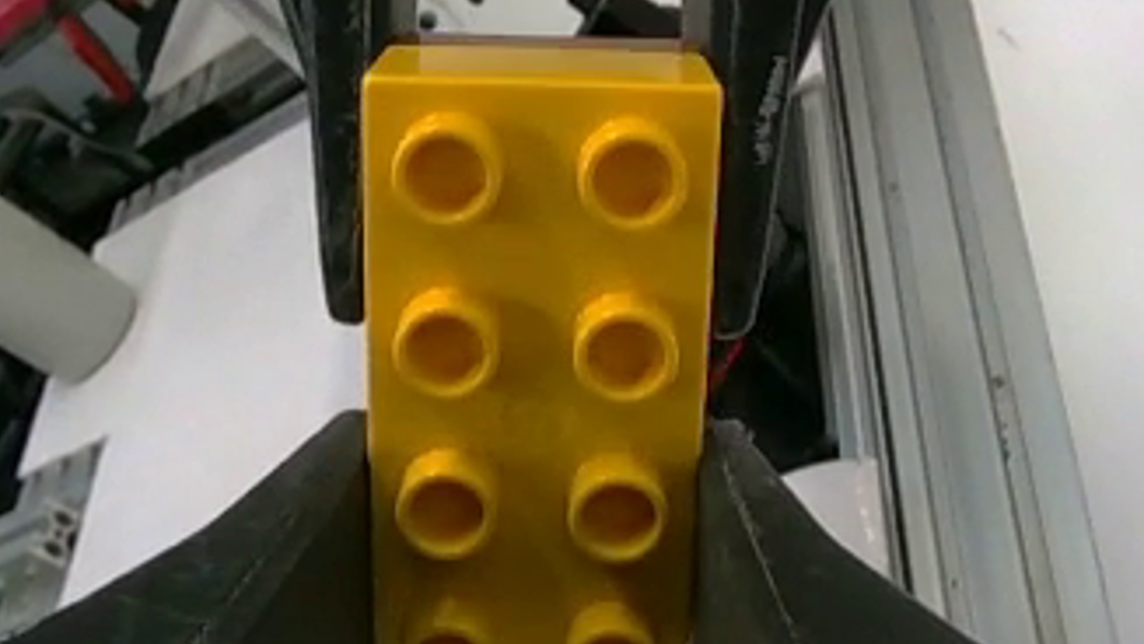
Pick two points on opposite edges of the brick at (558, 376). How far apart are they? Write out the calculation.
Actual size: about 3.1 cm
Edges: (369, 376), (704, 376)
Size in the image = 704 - 369 = 335 px
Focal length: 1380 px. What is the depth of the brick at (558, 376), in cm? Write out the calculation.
Distance = focal length * actual size / size in the image = 1380 * 3.1 / 335 = 12.8 cm
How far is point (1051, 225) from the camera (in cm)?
51.5
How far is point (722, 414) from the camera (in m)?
0.553
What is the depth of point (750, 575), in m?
0.100
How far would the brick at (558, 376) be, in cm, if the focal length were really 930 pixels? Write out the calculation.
Distance = focal length * actual size / size in the image = 930 * 3.1 / 335 = 8.6 cm
